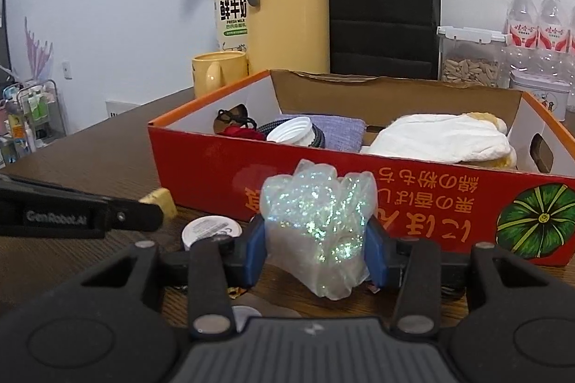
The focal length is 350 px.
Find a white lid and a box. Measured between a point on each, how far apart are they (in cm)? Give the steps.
White lid: at (290, 131), depth ≈ 29.4 cm
Box: at (431, 205), depth ≈ 19.6 cm
Difference across the image ≈ 10.1 cm
Depth difference = 29.4 − 19.6 = 9.8 cm
Total distance = √(difference across the image² + depth difference²) = √(10.1² + 9.8²) = 14.1 cm
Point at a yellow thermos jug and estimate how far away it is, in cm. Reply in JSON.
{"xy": [288, 10], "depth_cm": 50.1}
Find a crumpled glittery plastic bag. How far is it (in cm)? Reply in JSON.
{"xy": [321, 224], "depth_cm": 13.1}
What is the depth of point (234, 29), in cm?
64.2
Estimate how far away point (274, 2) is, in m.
0.495
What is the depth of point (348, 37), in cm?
61.5
